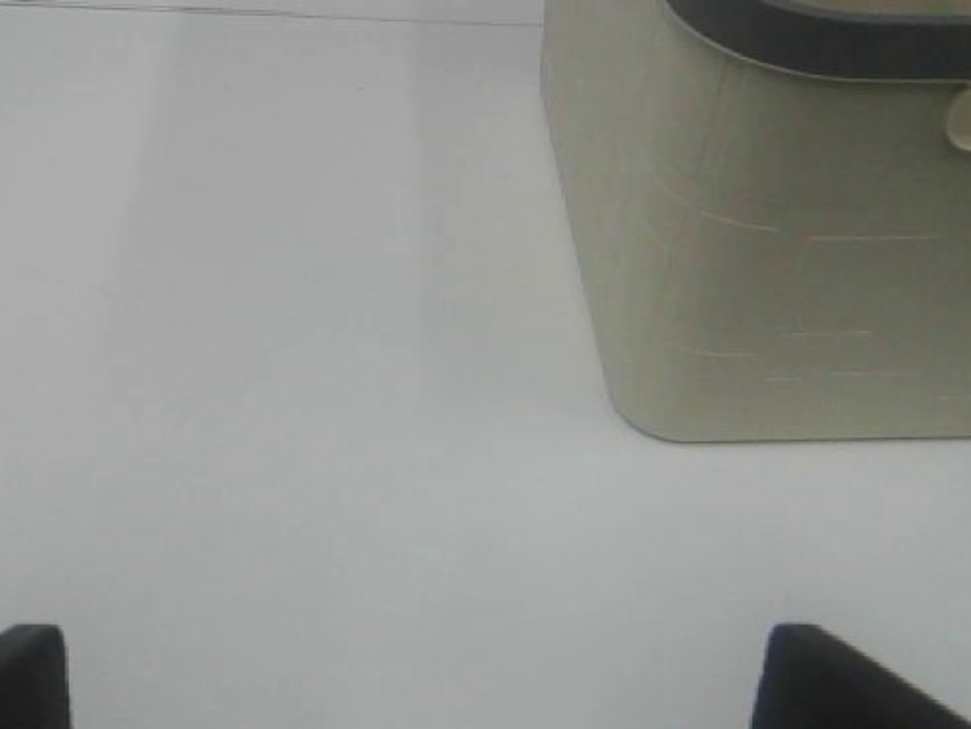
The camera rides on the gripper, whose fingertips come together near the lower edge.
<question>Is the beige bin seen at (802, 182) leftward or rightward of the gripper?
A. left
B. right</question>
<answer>B.</answer>
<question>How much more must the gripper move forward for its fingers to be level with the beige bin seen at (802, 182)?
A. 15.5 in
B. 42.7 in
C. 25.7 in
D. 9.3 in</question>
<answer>D.</answer>
